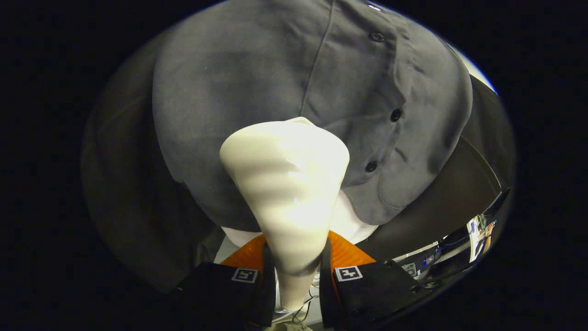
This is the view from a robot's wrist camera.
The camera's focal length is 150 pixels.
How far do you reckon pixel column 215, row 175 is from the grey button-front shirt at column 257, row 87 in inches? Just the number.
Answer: 5.1
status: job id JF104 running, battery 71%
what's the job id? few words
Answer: Job ID is JF104.
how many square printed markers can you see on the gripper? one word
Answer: Two
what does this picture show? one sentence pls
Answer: A fisheye view of a gripper holding a white, flared object in front of a grey garment with dark buttons.
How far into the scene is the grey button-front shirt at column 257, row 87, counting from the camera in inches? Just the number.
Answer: 4.9
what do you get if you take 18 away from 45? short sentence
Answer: 45 minus 18 is 27.
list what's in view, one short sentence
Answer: A grey button-front garment, a white tapered object, and black and orange gripper fingers.
